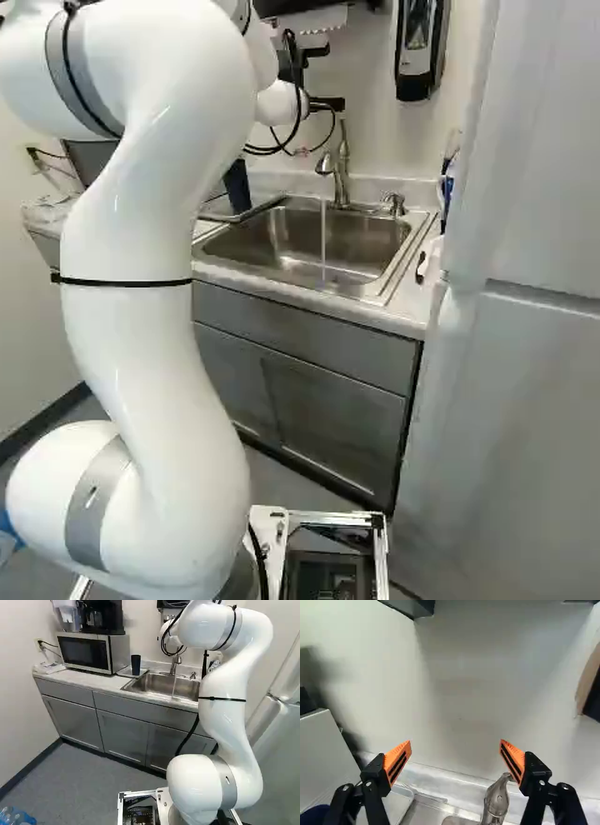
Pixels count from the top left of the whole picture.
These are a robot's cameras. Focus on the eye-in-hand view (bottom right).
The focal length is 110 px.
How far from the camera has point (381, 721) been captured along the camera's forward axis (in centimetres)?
37.8

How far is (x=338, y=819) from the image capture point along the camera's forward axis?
7.7 cm

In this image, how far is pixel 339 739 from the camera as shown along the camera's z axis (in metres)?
0.350

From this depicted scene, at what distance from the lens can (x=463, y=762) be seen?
1.167ft

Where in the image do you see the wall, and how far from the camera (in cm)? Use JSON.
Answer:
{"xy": [464, 693], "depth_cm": 26.2}

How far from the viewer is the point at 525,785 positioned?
0.375 feet

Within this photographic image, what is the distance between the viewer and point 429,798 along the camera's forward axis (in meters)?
0.397

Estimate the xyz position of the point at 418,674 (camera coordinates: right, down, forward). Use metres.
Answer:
(-0.087, -0.106, 0.274)

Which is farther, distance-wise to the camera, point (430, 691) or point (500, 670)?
point (430, 691)

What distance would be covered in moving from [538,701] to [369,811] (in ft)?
0.974

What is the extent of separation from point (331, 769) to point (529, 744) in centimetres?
57.0

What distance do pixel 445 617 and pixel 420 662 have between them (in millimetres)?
102

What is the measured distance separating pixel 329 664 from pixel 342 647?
9.5 centimetres

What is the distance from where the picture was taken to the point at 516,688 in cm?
22.9

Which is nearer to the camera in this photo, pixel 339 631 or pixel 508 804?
pixel 508 804

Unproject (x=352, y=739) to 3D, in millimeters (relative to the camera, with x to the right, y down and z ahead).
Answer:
(-438, 98, 477)

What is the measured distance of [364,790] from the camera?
0.097m
